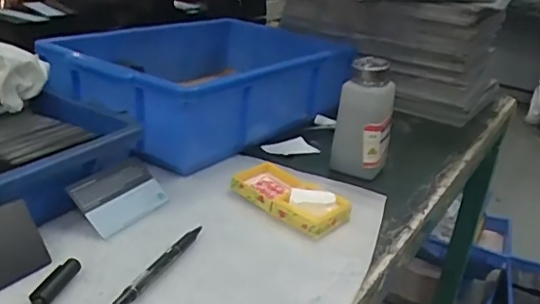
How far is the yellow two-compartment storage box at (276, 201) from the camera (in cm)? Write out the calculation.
Endpoints: (236, 172), (341, 224)
True span: about 11.2 cm
Apparent span = sqrt((341 - 236)^2 + (224 - 172)^2) = 117 px
Focal length: about 540 px
Distance = focal length * true span / apparent span = 540 * 11.2 / 117 = 51.7 cm
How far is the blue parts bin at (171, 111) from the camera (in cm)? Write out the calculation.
Endpoints: (46, 85), (355, 51)
True span: about 39.2 cm
Apparent span = sqrt((355 - 46)^2 + (85 - 51)^2) = 311 px
Distance = focal length * true span / apparent span = 540 * 39.2 / 311 = 68.1 cm
